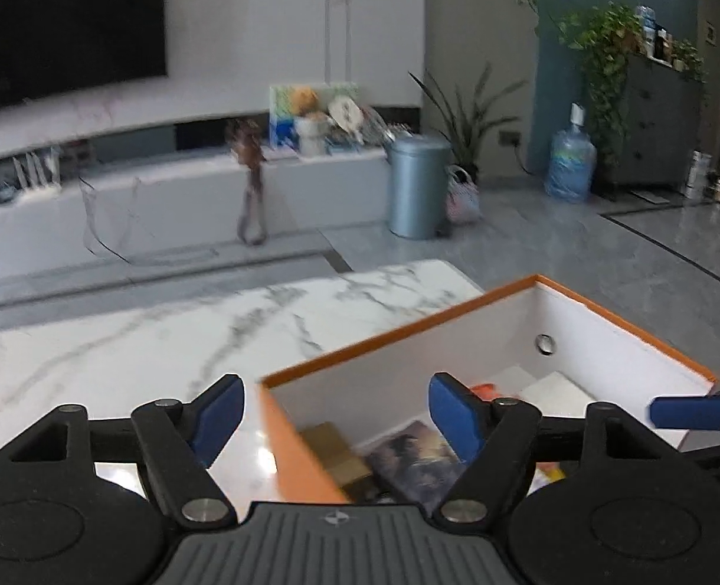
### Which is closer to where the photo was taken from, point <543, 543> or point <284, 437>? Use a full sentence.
Checking point <543, 543> against point <284, 437>, the one with less depth is point <543, 543>.

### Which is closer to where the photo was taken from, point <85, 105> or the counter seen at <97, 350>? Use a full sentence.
Checking point <85, 105> against the counter seen at <97, 350>, the one with less depth is the counter seen at <97, 350>.

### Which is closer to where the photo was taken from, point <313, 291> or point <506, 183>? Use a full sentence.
Checking point <313, 291> against point <506, 183>, the one with less depth is point <313, 291>.

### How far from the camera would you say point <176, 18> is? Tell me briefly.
Point <176, 18> lies at roughly 145.2cm from the camera.

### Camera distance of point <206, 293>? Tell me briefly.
Point <206, 293> appears at a camera distance of 142.7cm.

